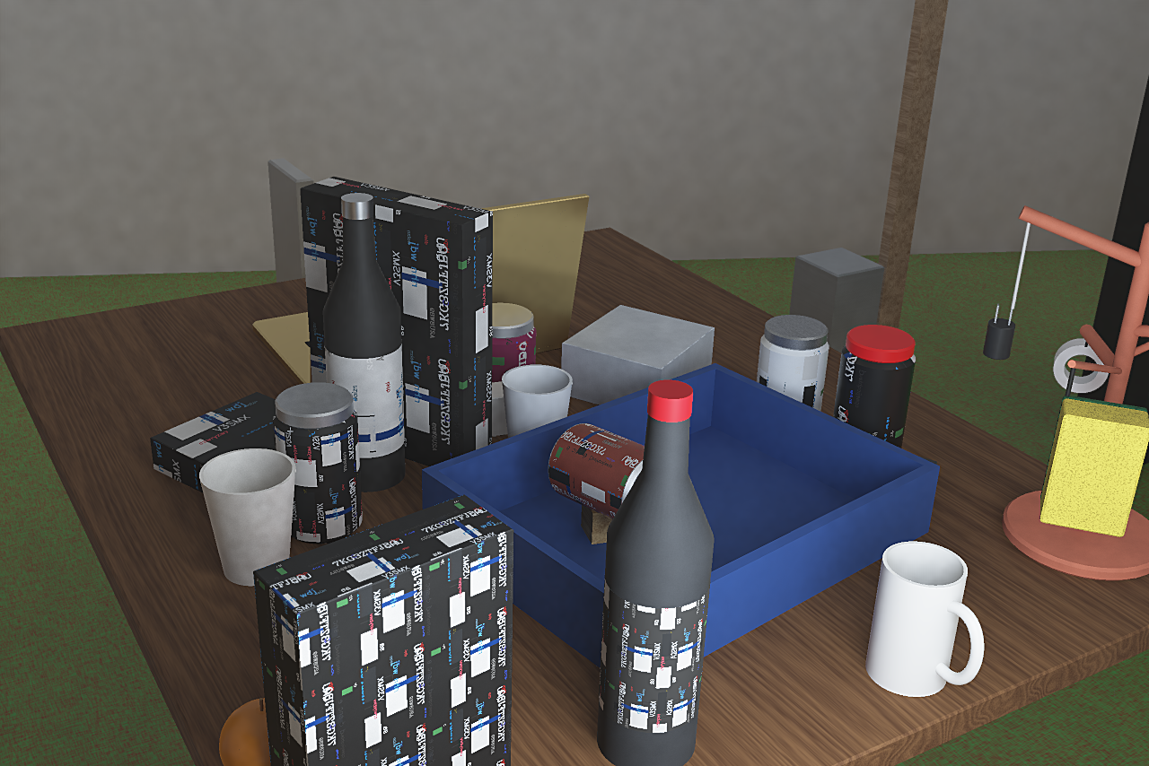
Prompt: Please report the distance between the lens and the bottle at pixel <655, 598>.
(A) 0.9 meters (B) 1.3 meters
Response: A

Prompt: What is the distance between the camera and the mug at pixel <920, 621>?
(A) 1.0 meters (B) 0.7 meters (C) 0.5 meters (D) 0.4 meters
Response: A

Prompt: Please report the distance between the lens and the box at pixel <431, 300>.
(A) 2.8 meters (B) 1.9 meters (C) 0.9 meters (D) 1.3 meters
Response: D

